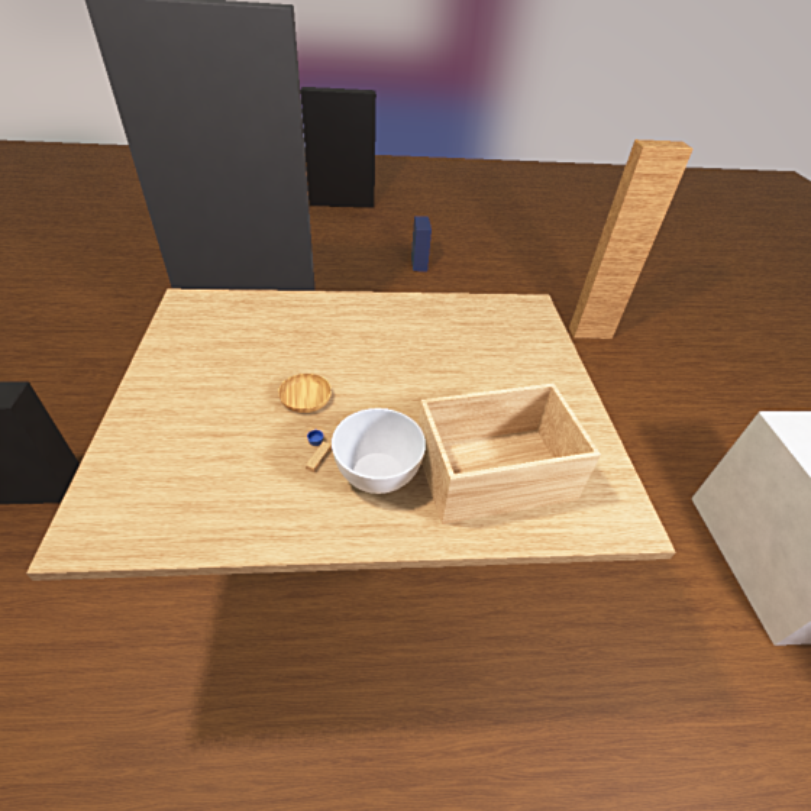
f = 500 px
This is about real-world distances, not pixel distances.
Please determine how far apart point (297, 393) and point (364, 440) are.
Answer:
0.248 m
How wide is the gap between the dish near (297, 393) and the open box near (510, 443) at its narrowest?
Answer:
0.245 m
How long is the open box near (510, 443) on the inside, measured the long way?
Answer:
0.287 m
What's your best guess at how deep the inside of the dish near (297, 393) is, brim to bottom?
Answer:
0.022 m
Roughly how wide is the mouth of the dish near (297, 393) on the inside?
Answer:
0.124 m
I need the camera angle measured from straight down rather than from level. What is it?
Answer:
46°
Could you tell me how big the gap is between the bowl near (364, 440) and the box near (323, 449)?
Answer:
0.048 m
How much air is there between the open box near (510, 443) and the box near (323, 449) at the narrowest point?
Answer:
0.191 m
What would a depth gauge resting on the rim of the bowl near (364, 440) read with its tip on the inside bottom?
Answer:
0.099 m
